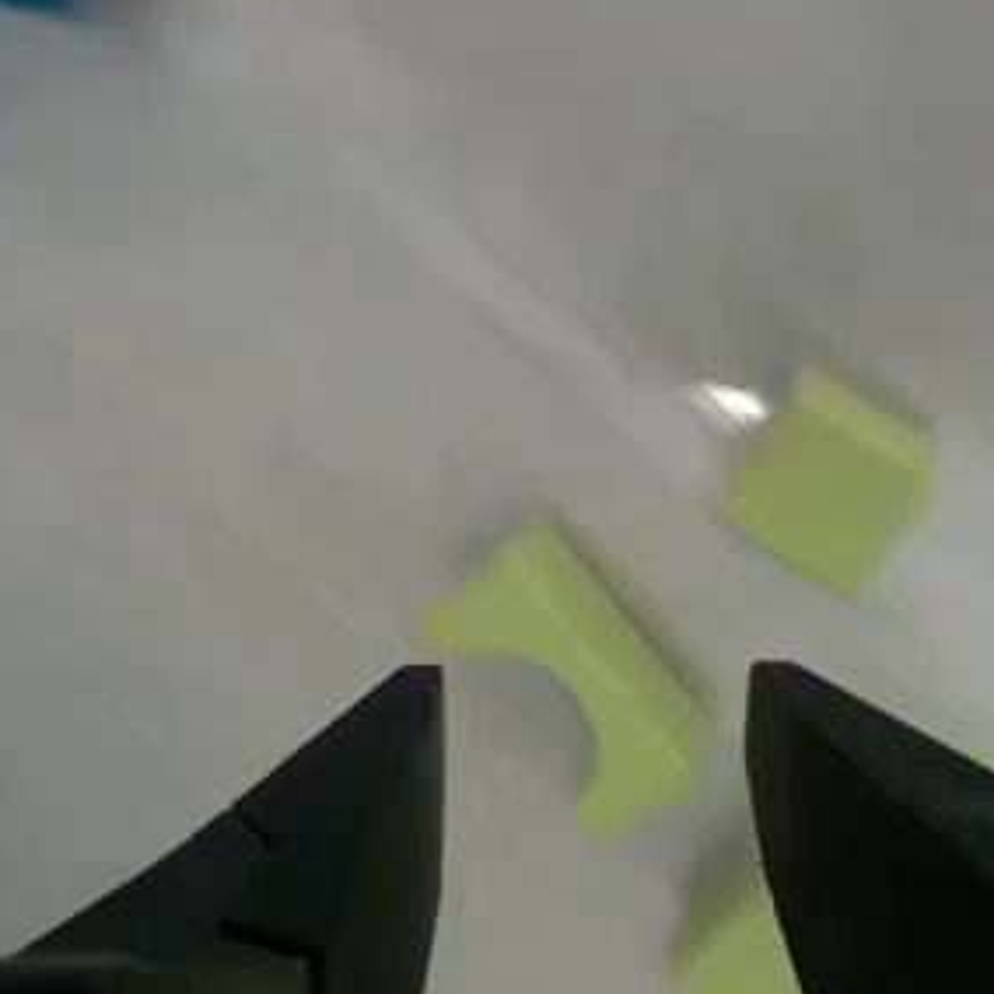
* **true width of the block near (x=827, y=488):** 1.2 in
